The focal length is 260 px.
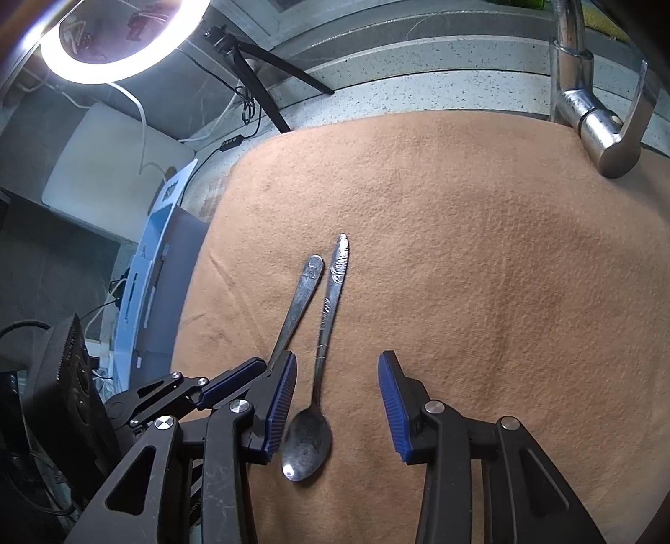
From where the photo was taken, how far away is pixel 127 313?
13.51 inches

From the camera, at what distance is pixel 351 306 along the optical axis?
0.154 metres

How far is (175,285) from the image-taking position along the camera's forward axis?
0.274m

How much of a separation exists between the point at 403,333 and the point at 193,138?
662 mm

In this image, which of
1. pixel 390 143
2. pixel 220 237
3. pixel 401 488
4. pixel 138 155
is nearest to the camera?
pixel 401 488

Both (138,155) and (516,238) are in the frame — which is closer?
(516,238)

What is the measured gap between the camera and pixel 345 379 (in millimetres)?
143

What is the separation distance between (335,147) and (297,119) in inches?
7.75

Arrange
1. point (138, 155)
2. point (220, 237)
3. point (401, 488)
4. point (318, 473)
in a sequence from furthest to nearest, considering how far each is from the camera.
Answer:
point (138, 155), point (220, 237), point (318, 473), point (401, 488)

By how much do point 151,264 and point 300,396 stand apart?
0.228m

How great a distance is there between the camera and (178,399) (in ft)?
0.460

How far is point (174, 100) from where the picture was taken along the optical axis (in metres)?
0.354

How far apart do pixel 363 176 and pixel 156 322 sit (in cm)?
28.0

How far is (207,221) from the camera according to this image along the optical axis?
0.354 metres

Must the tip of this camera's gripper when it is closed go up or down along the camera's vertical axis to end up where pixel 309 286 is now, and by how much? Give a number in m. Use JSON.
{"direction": "up", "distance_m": 0.039}

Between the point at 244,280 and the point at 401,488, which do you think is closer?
the point at 401,488

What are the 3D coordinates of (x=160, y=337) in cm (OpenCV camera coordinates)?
(-21.8, 5.9, 26.4)

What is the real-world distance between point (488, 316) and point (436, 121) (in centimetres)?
14.5

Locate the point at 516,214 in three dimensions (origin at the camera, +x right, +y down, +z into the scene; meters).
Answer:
(0.098, -0.041, 0.113)

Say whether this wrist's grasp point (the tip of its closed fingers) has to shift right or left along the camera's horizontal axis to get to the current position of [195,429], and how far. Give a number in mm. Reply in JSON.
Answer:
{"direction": "left", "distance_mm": 46}

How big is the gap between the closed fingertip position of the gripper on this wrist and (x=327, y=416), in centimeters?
4.2

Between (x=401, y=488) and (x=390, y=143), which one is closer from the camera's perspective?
(x=401, y=488)

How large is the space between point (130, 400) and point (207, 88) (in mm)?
510

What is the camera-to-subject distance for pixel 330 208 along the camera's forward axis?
183mm

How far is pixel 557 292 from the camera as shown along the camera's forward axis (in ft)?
0.306

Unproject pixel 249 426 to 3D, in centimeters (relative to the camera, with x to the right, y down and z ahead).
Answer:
(-2.8, 4.4, 7.2)

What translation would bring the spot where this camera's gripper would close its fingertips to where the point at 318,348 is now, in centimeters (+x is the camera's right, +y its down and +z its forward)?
(-1.2, -0.1, 2.9)
